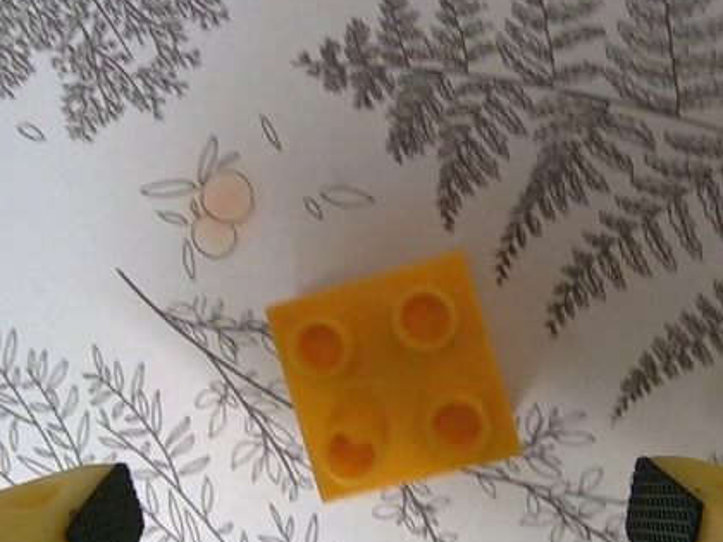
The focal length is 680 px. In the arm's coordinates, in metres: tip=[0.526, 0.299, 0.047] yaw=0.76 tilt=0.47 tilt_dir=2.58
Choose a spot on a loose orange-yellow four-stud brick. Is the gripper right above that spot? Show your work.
Loose orange-yellow four-stud brick: pixel (395, 375)
Going straight down, the gripper lands at: (390, 475)
Offset right in the picture ~ 0.000 m
Offset up in the picture ~ 0.015 m
Picture right, in the arm's axes = (cos(yaw), sin(yaw)) = (cos(0.76), sin(0.76)) = (0.725, 0.689)
Picture up, in the arm's axes = (-sin(yaw), cos(yaw)) = (-0.689, 0.725)
Move = offset right * picture right + offset up * picture up = 0.000 * (0.725, 0.689) + 0.015 * (-0.689, 0.725) = (-0.010, 0.011) m
Target = tip + move = (0.526, 0.299) + (-0.010, 0.011) = (0.516, 0.310) m
Distance to move = sqrt((-0.010)**2 + 0.011**2) = 0.015 m
Lined up (within 0.02 m)? 0.015 < 0.02, so yes
